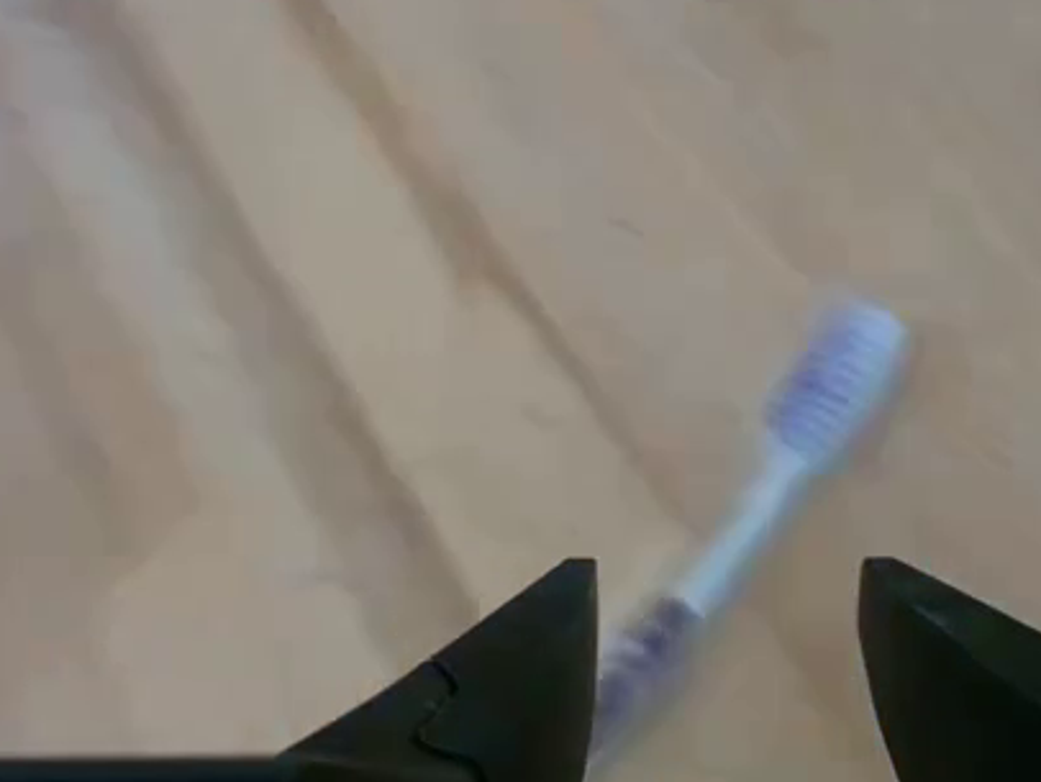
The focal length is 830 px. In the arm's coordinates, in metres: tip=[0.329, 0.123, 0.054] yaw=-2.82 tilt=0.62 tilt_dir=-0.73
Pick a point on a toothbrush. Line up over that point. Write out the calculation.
Toothbrush: pixel (773, 496)
Going straight down, the gripper lands at: (798, 587)
Gap right in the picture ≈ -0.004 m
Gap up in the picture ≈ 0.018 m
Picture right, in the arm's axes = (cos(yaw), sin(yaw)) = (cos(-2.82), sin(-2.82)) = (-0.949, -0.316)
Picture up, in the arm's axes = (-sin(yaw), cos(yaw)) = (0.316, -0.949)
Move = gap right × picture right + gap up × picture up = -0.004 × (-0.949, -0.316) + 0.018 × (0.316, -0.949) = (0.009, -0.016) m
New position = tip + move = (0.329, 0.123) + (0.009, -0.016) = (0.338, 0.107) m
Length of the move = √(0.009² + (-0.016)²) = 0.018 m
Lined up before moving (within 0.02 m)? 0.018 < 0.02, so yes
